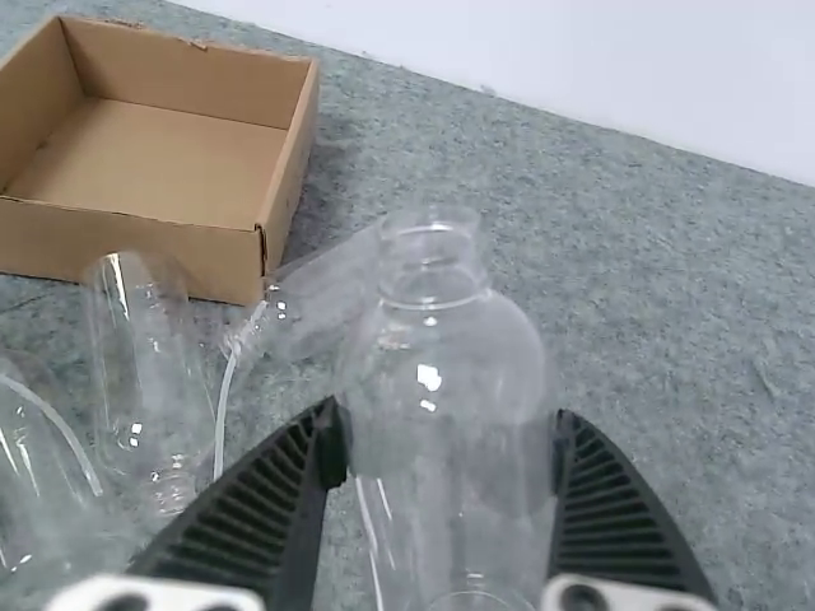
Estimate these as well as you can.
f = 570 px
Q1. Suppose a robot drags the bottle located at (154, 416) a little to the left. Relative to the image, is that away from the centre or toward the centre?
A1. away from the centre

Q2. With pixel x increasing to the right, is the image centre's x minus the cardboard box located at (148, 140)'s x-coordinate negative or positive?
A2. positive

